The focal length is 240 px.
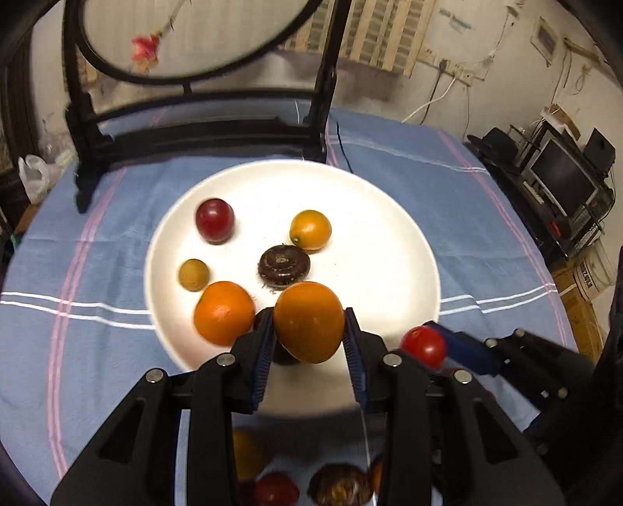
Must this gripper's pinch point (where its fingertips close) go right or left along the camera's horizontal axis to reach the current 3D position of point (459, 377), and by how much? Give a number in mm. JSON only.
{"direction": "right", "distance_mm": 53}

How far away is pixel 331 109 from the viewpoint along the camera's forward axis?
46.0 centimetres

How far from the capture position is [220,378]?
0.221 feet

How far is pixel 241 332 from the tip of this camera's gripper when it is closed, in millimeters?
49

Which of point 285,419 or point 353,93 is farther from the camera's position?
point 353,93

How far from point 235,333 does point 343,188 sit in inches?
7.77

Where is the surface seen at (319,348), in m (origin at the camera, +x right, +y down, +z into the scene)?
(0.005, 0.042, 0.104)

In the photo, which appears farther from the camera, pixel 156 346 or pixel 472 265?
pixel 472 265

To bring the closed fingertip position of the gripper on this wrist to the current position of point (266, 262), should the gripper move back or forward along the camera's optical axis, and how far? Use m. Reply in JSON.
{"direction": "forward", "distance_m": 0.061}

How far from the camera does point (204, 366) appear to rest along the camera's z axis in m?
0.073

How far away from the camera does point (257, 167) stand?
10.01 inches

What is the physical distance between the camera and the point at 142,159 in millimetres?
279

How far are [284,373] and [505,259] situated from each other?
1.198 feet

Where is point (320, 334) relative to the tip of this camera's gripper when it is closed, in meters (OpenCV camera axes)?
(0.006, 0.000, -0.027)

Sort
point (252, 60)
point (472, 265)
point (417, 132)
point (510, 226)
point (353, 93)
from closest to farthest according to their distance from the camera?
point (252, 60) < point (472, 265) < point (510, 226) < point (417, 132) < point (353, 93)

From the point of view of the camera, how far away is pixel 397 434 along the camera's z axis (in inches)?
1.81

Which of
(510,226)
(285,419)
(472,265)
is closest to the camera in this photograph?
(285,419)

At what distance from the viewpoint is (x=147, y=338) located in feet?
0.514

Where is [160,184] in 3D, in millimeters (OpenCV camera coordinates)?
(-189, -91, 254)

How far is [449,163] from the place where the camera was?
1.415 ft

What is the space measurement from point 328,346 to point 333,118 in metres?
0.459

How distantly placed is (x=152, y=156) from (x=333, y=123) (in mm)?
331

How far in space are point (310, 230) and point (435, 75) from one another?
1.107m

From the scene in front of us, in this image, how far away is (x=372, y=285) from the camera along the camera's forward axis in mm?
218

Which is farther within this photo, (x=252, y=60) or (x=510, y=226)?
(x=510, y=226)

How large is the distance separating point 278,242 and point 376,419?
0.183m

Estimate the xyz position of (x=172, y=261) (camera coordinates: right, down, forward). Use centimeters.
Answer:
(-11.8, 0.5, 18.5)
